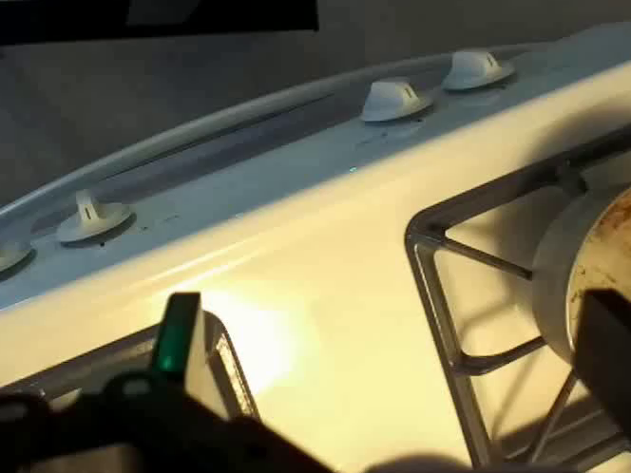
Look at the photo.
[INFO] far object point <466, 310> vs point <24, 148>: point <24, 148>
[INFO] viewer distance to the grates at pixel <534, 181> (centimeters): 51.6
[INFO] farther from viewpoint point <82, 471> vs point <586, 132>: point <586, 132>
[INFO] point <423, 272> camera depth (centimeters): 50.2
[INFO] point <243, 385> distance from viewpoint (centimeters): 47.4
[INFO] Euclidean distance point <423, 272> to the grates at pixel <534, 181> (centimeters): 10.5
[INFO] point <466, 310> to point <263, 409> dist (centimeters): 16.7
